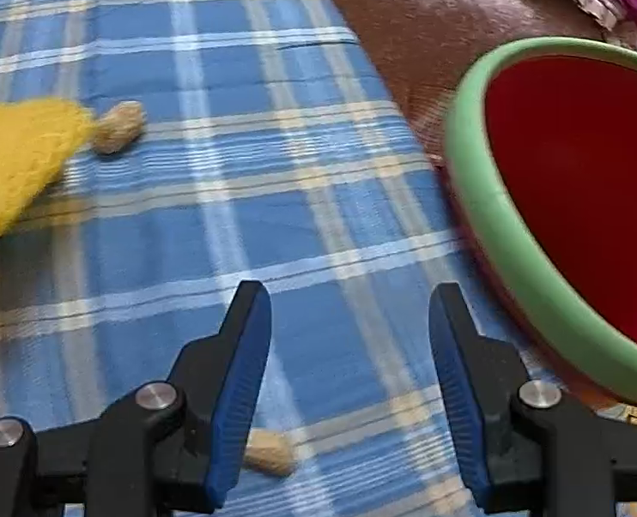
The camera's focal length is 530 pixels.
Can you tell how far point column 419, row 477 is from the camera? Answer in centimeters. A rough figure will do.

18 cm

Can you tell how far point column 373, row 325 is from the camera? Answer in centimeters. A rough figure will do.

21 cm

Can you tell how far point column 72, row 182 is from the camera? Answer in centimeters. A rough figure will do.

21 cm

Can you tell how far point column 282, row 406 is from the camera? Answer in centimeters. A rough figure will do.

19 cm

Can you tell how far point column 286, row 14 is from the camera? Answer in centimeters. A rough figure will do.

30 cm

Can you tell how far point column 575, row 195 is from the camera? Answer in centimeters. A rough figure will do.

39 cm

